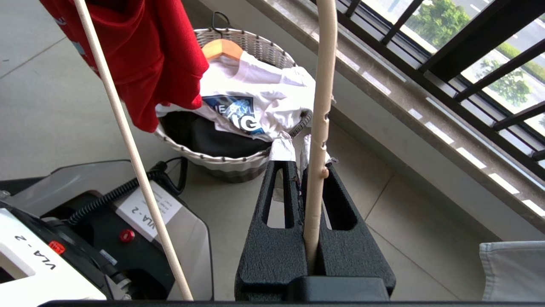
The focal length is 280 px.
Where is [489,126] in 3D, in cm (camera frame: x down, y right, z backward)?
(-7.7, 59.4, -75.6)

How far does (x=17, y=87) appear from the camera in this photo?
2.869 feet

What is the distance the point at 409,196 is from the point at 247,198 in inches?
23.50

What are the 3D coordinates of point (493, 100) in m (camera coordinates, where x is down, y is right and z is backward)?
(-0.147, 0.607, -0.757)

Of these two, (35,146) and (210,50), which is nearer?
(210,50)

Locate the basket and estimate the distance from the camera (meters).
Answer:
(222, 159), 0.572 meters

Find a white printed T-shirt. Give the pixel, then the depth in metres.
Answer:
(251,94), 0.630 metres

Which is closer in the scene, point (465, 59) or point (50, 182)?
point (50, 182)

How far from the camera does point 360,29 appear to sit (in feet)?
2.551

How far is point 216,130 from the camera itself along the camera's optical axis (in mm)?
615

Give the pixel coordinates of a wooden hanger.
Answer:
(222,47)

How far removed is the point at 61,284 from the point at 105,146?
0.661 meters

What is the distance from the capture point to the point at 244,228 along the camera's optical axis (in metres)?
0.870

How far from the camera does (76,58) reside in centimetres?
94.4

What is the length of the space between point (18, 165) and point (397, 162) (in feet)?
3.963

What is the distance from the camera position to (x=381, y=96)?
79.8 cm

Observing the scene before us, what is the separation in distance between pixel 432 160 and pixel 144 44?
87.7 centimetres

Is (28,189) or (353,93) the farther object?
(353,93)

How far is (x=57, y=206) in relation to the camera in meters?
0.567

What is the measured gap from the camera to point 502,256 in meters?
0.532
